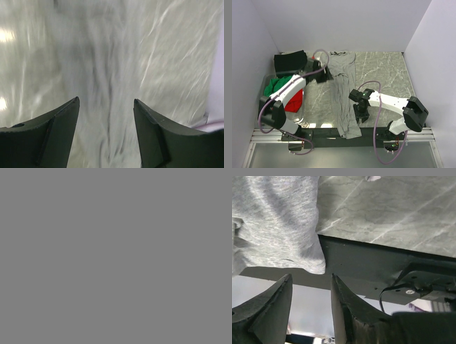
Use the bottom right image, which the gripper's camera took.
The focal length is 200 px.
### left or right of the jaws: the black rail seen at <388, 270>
For the black rail seen at <388, 270>, it's right.

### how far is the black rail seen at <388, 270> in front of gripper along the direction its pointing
Approx. 2.0 in.

